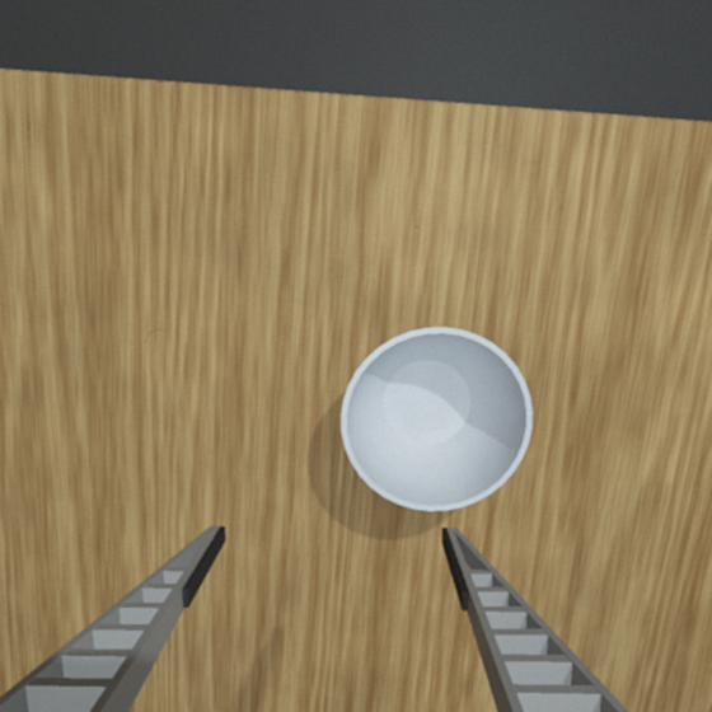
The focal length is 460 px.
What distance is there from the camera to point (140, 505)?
0.30 meters

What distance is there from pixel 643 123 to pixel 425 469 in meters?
0.23

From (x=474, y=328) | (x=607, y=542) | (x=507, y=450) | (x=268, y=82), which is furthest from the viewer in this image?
(x=268, y=82)

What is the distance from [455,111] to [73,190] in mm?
219

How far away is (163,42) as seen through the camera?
1.10 metres

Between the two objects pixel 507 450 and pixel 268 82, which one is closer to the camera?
pixel 507 450

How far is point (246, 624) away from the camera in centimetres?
31.0

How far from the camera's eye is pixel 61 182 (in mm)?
264

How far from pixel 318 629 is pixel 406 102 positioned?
0.33 metres

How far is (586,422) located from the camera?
283mm

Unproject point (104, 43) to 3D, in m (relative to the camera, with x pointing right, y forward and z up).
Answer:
(-0.597, 1.106, 0.742)

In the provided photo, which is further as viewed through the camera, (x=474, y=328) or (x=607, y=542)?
(x=607, y=542)

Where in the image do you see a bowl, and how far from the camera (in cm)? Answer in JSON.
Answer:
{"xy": [436, 418], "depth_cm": 28.0}

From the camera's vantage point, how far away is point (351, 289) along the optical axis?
10.69 inches

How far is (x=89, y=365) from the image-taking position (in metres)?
0.28

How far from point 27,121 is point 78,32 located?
1.16 meters

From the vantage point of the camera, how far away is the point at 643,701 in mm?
316

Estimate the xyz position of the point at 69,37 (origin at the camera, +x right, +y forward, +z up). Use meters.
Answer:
(-0.681, 1.105, 0.757)
